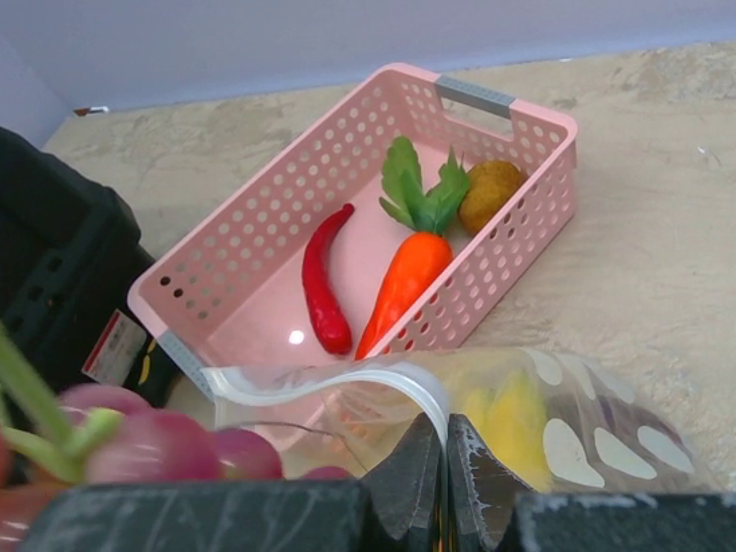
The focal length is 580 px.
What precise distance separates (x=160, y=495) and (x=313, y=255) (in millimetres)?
460

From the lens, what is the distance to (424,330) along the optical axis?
0.365m

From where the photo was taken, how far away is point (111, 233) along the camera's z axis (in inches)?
18.26

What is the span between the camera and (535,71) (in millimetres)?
570

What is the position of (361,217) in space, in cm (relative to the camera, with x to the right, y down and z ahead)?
(-0.4, -5.2, 53.0)

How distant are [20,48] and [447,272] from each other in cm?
75.9

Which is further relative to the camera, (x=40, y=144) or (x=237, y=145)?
(x=40, y=144)

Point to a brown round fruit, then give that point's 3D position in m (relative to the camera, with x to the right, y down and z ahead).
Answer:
(492, 190), at (0.093, -0.063, 0.426)

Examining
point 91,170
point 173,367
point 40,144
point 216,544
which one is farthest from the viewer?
point 40,144

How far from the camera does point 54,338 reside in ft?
1.381

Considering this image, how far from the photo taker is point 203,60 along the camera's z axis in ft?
2.483

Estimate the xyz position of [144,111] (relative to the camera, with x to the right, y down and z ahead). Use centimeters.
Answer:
(-29.1, -21.6, 81.6)

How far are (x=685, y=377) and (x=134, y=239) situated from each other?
1.359 ft

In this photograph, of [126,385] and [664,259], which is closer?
[664,259]

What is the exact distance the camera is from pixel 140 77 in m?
0.812

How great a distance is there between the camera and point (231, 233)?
1.605ft

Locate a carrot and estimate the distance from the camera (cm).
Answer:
[404, 276], 42.0 cm

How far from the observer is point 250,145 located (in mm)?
676

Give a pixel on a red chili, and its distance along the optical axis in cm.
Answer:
[321, 290], 46.1 cm

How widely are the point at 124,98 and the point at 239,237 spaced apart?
18.90 inches
